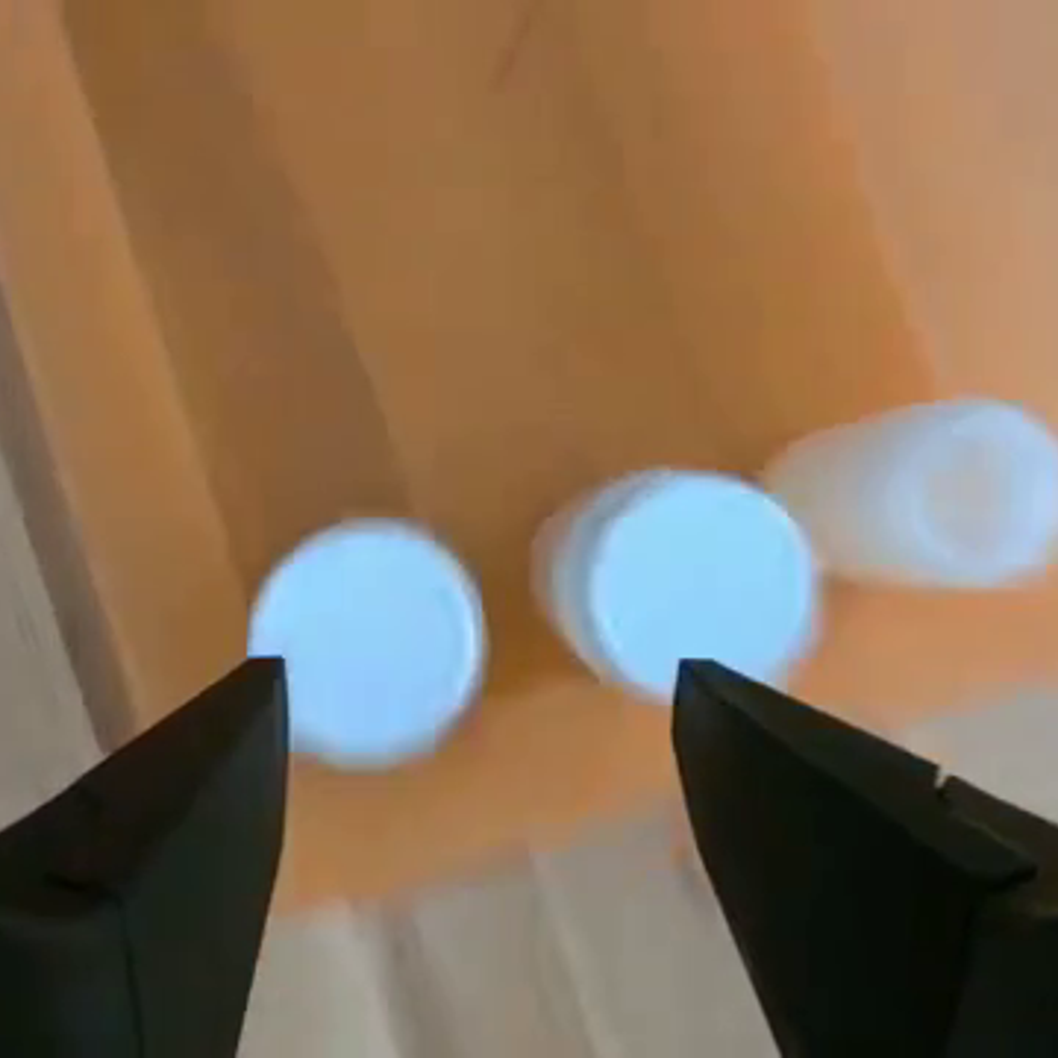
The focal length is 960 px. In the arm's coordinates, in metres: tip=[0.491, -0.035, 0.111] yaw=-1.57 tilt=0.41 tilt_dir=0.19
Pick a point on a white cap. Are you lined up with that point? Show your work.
White cap: pixel (365, 612)
Where the gripper would land: (489, 667)
Offset right in the image ≈ -0.018 m
Offset up in the image ≈ 0.008 m
Image right, in the arm's axes = (cos(yaw), sin(yaw)) = (cos(-1.57), sin(-1.57)) = (0.001, -1.000)
Image up, in the arm's axes = (-sin(yaw), cos(yaw)) = (1.000, 0.001)
Move = offset right · image right + offset up · image up = -0.018 · (0.001, -1.000) + 0.008 · (1.000, 0.001) = (0.008, 0.018) m
Target = tip + move = (0.491, -0.035) + (0.008, 0.018) = (0.499, -0.017) m
Distance to move = √(0.008² + 0.018²) = 0.01970 m
Lined up (within 0.02 m)? 0.01970 < 0.02, so yes
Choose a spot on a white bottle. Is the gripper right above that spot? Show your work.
White bottle: pixel (927, 489)
Where the gripper would land: (489, 667)
Offset right in the image ≈ 0.070 m
Offset up in the image ≈ 0.027 m
Image right, in the arm's axes = (cos(yaw), sin(yaw)) = (cos(-1.57), sin(-1.57)) = (0.001, -1.000)
Image up, in the arm's axes = (-sin(yaw), cos(yaw)) = (1.000, 0.001)
Move = offset right · image right + offset up · image up = 0.070 · (0.001, -1.000) + 0.027 · (1.000, 0.001) = (0.027, -0.070) m
Target = tip + move = (0.491, -0.035) + (0.027, -0.070) = (0.518, -0.105) m
Distance to move = √(0.027² + (-0.070)²) = 0.075 m
Lined up (within 0.02 m)? 0.075 ≥ 0.02, so no
